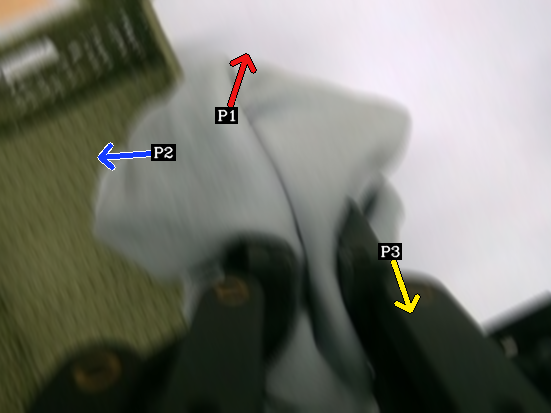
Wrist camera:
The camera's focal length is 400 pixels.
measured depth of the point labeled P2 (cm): 39.5
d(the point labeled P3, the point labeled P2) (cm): 38.8
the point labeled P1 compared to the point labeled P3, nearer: point labeled P3
